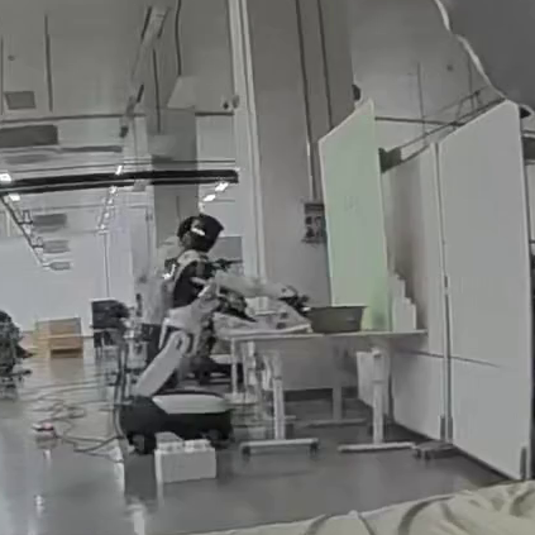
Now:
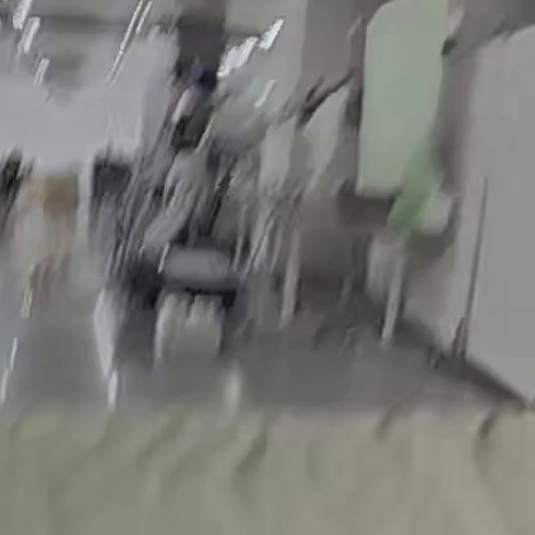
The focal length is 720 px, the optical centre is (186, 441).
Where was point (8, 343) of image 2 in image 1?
[29, 490]
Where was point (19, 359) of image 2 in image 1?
[43, 504]
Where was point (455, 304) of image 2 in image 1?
[436, 398]
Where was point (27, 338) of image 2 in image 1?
[46, 484]
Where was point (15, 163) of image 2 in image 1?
[8, 321]
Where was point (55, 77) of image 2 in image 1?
[42, 236]
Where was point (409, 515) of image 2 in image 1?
out of view
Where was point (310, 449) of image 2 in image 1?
out of view
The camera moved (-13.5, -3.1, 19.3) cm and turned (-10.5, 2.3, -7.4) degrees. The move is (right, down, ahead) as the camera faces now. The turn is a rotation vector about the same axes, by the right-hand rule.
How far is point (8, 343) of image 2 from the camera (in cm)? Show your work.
In image 1: (29, 490)
Lens distortion: small
With the camera's turn undone = (29, 490) rotated by (10.5, -2.3, 7.4) degrees = (1, 335)
Parallax in y = 335 - 343 = -8 px, too small to triangulate
Depth by eye ≈ 349.8 cm
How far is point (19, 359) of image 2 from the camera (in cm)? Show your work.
In image 1: (43, 504)
Lens distortion: small
With the camera's turn undone = (43, 504) rotated by (10.5, -2.3, 7.4) degrees = (14, 351)
Parallax in y = 351 - 359 = -8 px, too small to triangulate
Depth by eye ≈ 326.0 cm
